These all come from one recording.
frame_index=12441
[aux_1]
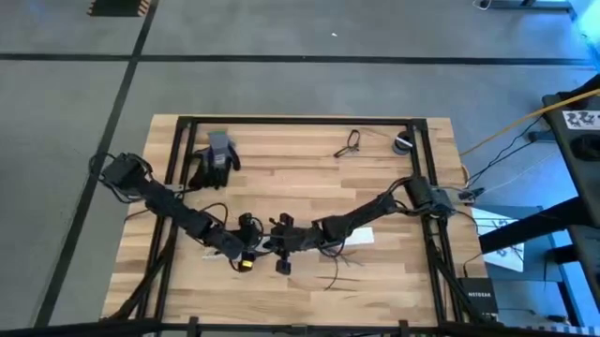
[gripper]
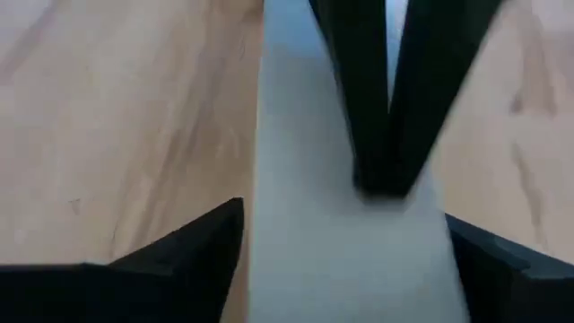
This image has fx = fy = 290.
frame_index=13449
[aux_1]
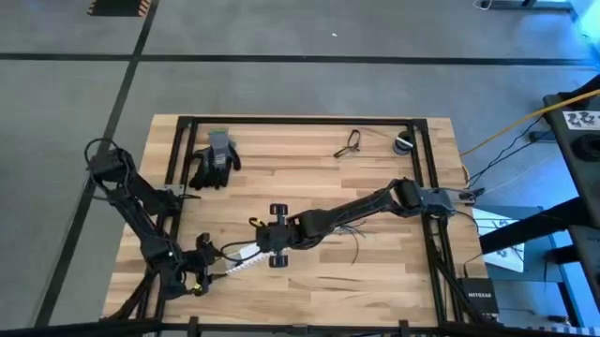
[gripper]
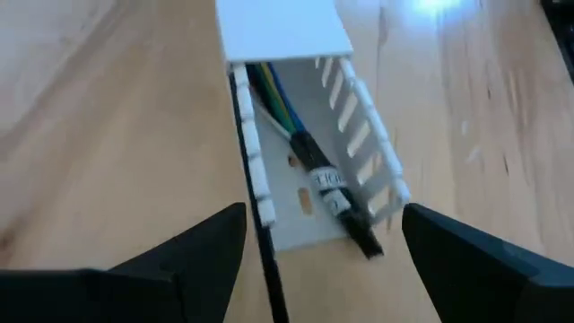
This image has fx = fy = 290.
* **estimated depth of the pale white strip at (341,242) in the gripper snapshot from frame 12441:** 7.5 centimeters
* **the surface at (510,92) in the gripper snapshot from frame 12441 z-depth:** 17.6 centimeters
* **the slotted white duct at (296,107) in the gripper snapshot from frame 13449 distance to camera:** 16.1 centimeters
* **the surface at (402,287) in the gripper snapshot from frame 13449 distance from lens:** 13.2 centimeters
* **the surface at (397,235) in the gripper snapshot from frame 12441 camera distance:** 7.6 centimeters
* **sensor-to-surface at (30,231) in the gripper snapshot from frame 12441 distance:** 12.4 centimeters
